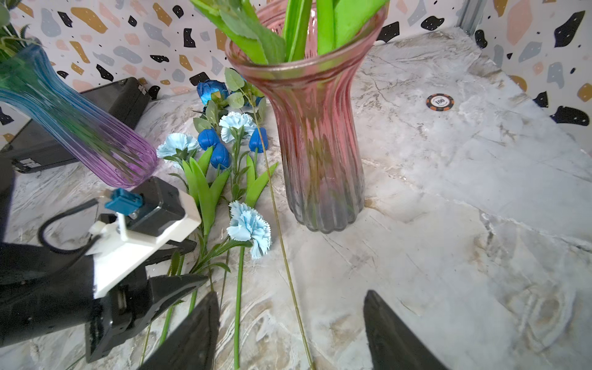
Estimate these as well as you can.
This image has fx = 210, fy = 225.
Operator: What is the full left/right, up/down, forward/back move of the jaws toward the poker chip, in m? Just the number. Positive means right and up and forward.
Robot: (+0.248, +0.047, +0.307)
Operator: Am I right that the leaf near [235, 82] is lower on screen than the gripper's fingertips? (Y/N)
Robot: N
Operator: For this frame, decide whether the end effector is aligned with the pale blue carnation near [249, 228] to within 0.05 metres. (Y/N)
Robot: N
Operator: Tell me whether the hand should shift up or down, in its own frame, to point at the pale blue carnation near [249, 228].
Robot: down
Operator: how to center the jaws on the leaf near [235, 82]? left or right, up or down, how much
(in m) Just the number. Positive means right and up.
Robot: (-0.117, +0.071)
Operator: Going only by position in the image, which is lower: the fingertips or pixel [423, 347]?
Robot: pixel [423, 347]
